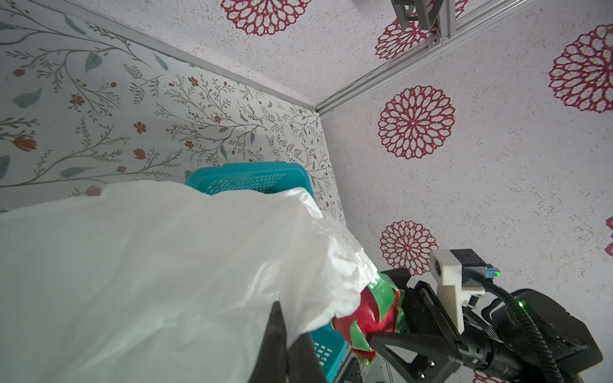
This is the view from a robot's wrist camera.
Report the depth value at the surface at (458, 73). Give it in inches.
23.5

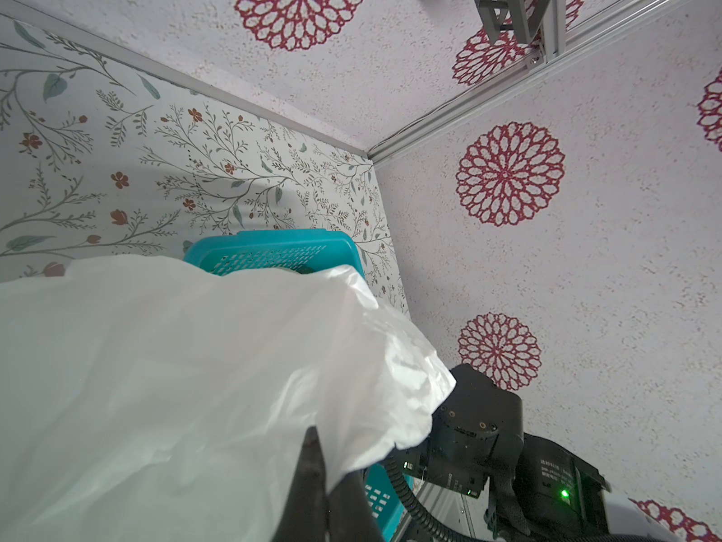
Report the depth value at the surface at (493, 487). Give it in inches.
10.5

